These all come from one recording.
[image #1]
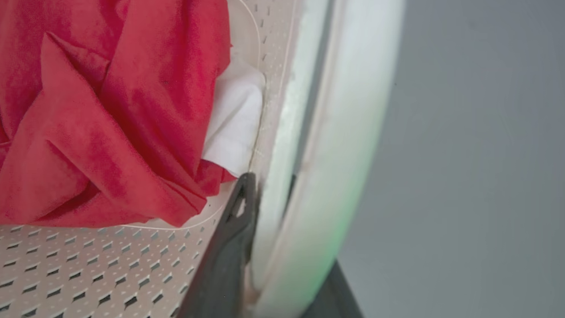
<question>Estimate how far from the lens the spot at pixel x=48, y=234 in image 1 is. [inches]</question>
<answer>About 7.4in</answer>
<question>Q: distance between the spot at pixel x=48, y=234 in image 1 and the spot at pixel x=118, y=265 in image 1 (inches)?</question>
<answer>About 2.3in</answer>
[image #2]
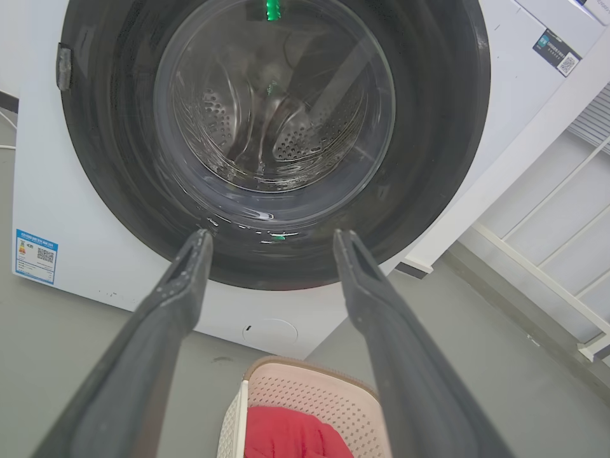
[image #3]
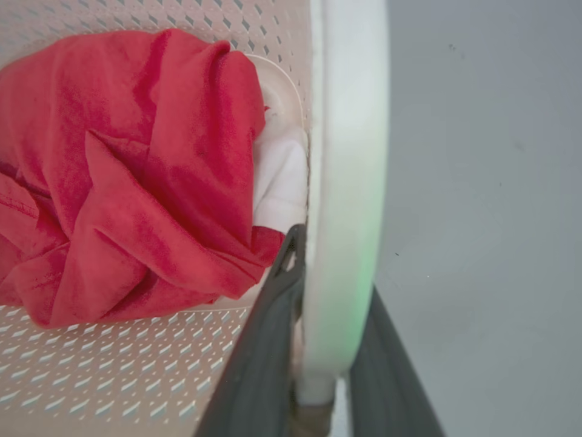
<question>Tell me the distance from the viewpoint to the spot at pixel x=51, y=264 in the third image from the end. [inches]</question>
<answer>About 6.8in</answer>
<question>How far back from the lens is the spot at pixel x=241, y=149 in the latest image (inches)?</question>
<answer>About 7.7in</answer>
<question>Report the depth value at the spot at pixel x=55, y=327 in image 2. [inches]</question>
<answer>About 21.4in</answer>
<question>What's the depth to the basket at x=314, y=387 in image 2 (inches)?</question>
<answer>About 24.3in</answer>
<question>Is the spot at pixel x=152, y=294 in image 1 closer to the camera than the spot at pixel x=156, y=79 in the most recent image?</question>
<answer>Yes</answer>
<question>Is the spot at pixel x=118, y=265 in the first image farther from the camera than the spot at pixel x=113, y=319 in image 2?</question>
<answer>No</answer>
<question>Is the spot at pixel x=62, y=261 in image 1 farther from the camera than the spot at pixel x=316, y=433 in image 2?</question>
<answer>No</answer>
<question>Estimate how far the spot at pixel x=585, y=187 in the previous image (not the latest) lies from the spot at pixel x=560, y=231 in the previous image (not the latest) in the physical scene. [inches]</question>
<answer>About 9.2in</answer>
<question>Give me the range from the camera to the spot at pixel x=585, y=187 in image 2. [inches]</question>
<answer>About 59.3in</answer>
